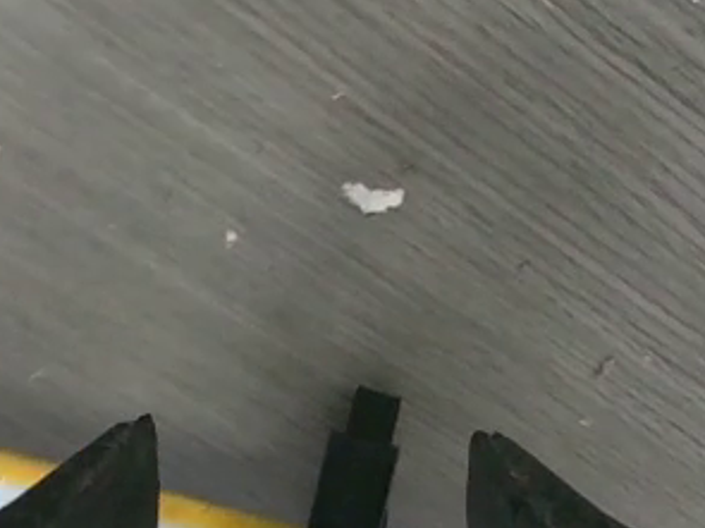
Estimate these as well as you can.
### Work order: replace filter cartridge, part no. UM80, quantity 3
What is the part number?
The part number is UM80.

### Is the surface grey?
Yes, the surface is grey.

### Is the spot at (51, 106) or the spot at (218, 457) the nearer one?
The spot at (51, 106).

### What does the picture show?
A grey, wood-grained surface with a small white scrap and a few specks on it, black gripper parts along the bottom edge, and a yellow-edged white object in the lower left corner.

